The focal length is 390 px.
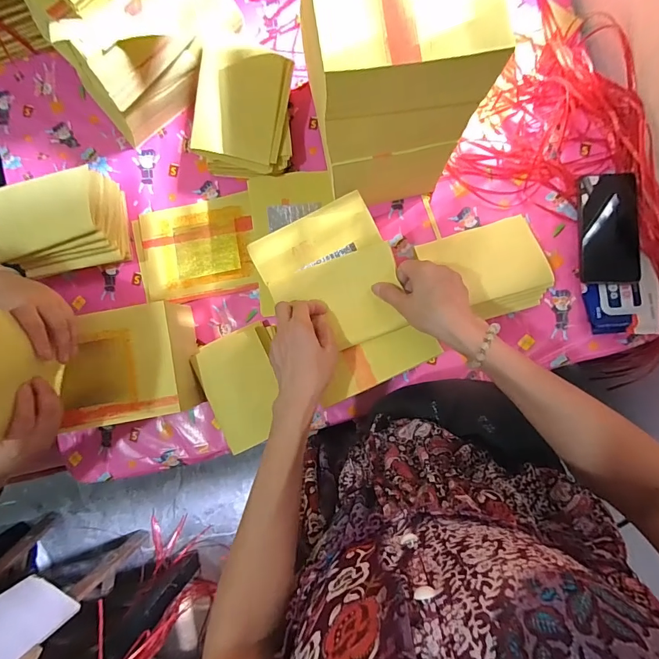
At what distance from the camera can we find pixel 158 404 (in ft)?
1.79

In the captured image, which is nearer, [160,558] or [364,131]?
[364,131]

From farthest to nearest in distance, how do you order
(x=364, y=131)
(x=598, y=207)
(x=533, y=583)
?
(x=598, y=207) → (x=364, y=131) → (x=533, y=583)

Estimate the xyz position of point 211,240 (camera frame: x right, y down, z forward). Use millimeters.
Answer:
(-194, -147, 643)

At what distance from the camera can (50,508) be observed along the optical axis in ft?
4.67

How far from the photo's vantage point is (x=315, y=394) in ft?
1.35

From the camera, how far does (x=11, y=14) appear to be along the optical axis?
608 mm

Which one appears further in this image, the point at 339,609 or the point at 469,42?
the point at 469,42

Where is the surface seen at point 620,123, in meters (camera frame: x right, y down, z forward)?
(0.427, -0.302, 0.574)

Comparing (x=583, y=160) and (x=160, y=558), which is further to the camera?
(x=160, y=558)

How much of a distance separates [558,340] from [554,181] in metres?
0.24

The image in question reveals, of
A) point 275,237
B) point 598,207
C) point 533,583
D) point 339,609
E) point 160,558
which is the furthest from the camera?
point 160,558

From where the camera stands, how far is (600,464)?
13.47 inches

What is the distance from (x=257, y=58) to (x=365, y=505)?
603mm

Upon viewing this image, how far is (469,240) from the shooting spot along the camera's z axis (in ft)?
1.84

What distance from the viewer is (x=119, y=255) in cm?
59.9

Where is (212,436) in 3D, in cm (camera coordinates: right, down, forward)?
(-18.9, 17.2, 63.0)

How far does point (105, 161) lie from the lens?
66.5 centimetres

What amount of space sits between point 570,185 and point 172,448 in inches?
29.37

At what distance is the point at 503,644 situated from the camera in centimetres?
19.4

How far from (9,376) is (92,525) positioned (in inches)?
49.36

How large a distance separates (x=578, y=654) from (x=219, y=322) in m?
0.57

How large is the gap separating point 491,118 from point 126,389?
27.07 inches
